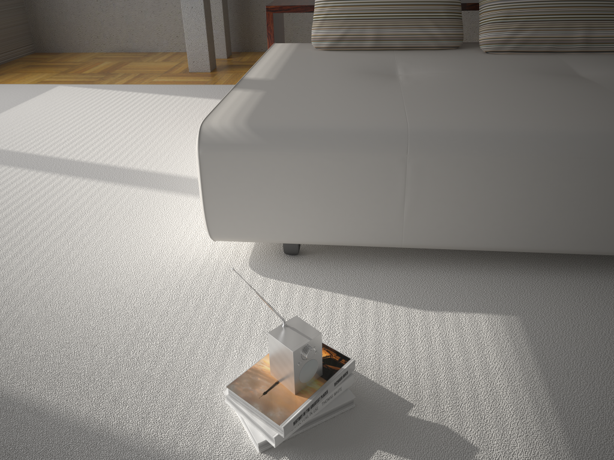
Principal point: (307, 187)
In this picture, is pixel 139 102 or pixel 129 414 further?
pixel 139 102

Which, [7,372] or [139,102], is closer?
[7,372]

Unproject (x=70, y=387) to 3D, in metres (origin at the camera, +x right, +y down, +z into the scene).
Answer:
(-0.62, 0.53, 1.40)

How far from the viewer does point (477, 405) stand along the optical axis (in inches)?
51.7

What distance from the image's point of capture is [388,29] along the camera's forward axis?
2.70 meters

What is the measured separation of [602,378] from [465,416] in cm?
40

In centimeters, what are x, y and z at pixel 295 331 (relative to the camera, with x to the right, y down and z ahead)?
(-3, 34, 124)

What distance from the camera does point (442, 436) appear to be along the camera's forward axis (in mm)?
1232

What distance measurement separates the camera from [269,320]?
162 centimetres

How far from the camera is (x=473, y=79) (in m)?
2.16

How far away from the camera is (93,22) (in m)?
5.62

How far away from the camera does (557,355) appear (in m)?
1.46

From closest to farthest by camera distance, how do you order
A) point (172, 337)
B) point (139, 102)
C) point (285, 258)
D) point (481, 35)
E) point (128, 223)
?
point (172, 337) → point (285, 258) → point (128, 223) → point (481, 35) → point (139, 102)

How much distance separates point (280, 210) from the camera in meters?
1.78

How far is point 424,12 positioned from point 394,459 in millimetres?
2157

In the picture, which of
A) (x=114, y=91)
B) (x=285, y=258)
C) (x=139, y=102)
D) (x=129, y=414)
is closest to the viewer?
(x=129, y=414)

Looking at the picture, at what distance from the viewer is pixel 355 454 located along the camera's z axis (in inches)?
47.0

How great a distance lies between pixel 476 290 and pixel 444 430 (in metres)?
0.59

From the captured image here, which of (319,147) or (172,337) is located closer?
(172,337)

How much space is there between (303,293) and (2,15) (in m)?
5.10

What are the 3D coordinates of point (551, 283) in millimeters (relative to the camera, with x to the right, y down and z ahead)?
(811, 319, 1759)

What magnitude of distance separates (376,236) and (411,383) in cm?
53

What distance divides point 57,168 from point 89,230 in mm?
802
